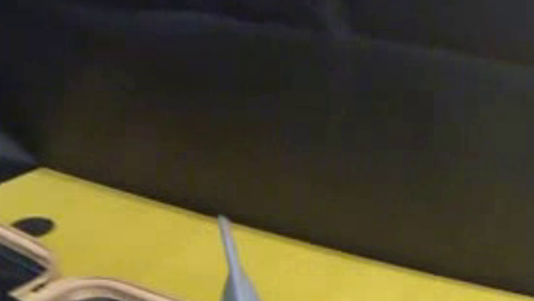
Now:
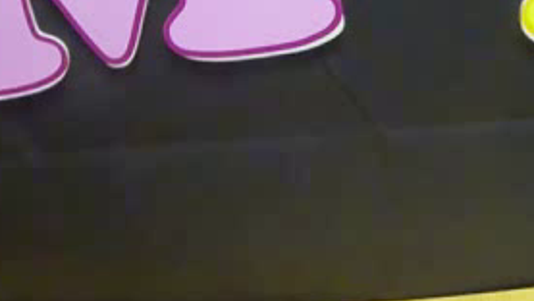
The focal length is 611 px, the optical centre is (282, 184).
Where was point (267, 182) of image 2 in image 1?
out of view
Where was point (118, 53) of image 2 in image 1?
out of view
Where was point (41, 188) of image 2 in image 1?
[336, 81]
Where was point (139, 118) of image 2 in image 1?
[498, 24]
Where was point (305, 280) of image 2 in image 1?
out of view
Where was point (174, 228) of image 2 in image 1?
[482, 173]
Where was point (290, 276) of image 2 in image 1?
out of view
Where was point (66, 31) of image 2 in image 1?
out of view
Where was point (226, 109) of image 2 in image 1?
out of view
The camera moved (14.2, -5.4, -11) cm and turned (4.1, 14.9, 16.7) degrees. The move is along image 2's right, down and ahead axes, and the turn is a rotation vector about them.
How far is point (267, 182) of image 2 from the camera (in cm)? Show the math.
Same point in image 1: out of view, so can't triangulate
Estimated depth ~ 57.8 cm
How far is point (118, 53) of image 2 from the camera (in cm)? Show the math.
Same point in image 1: out of view, so can't triangulate
Estimated depth ~ 50.7 cm
